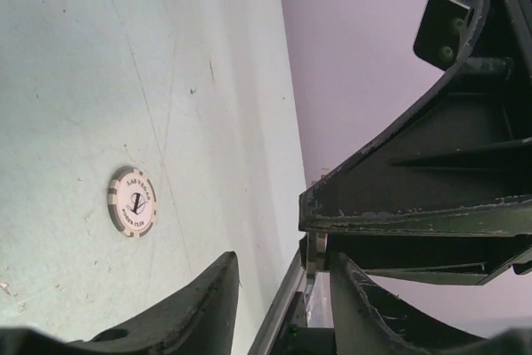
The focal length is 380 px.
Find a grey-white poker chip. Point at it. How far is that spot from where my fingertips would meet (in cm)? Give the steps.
Where the fingertips would meet: pixel (283, 261), depth ≈ 14.9 cm
Grey-white poker chip: pixel (131, 195), depth ≈ 21.9 cm
Ahead = object depth − fingertip depth = 21.9 − 14.9 = 7.0 cm
Right of the fingertips ≈ -8.8 cm
Down from the fingertips ≈ -2.9 cm
Distance = √(ahead² + right² + down²) = √(7.0² + (-8.8)² + (-2.9)²) = 11.6 cm
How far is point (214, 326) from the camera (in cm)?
9.3
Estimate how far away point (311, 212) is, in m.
0.125
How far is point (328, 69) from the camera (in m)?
0.655
